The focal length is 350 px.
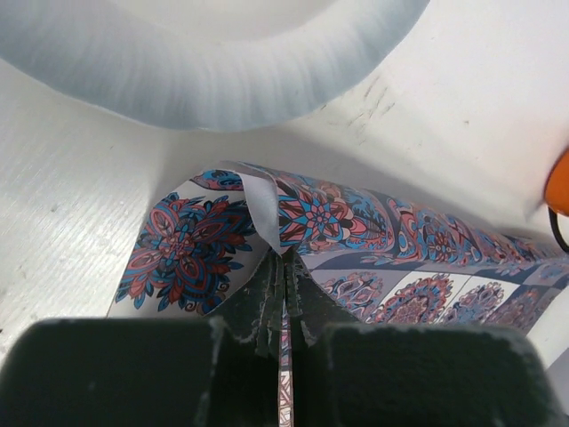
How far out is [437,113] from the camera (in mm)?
239

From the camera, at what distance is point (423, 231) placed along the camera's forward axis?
0.238 meters

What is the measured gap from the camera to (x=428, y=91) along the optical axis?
0.744 feet

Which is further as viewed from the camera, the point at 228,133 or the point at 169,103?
the point at 228,133

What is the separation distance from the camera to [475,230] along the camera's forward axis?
0.998 ft

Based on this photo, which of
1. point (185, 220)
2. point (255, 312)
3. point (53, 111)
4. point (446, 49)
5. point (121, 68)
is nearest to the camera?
point (255, 312)

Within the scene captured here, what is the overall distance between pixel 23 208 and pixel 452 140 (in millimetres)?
269

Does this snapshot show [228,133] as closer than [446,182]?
Yes

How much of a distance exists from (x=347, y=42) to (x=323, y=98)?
27 millimetres

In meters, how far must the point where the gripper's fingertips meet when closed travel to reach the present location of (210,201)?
0.049

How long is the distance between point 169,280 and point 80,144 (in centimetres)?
7.8

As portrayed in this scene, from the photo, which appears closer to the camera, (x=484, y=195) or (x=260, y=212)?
(x=260, y=212)

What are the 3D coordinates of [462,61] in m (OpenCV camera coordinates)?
(0.118, -0.103, 0.228)

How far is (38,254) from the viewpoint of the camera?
0.543 ft

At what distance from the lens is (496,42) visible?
23.4 cm

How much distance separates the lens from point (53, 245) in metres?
0.167

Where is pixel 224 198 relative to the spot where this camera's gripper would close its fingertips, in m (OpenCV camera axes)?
(-0.029, -0.027, 0.019)

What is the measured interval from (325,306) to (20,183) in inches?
5.66

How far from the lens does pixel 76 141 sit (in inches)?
5.94

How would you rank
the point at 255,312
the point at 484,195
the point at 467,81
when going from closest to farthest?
the point at 255,312 → the point at 467,81 → the point at 484,195

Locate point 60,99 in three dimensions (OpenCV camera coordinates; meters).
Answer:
(-0.092, -0.048, 0.142)

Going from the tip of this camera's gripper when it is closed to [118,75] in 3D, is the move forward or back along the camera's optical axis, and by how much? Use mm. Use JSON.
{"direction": "back", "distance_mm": 32}

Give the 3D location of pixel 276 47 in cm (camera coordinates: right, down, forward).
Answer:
(-0.3, -7.1, 14.5)

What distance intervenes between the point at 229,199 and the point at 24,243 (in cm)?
9.7

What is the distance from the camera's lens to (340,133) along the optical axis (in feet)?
0.692

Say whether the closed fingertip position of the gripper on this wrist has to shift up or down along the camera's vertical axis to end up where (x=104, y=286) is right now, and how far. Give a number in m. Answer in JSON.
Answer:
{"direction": "down", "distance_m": 0.019}

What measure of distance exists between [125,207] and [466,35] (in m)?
0.230
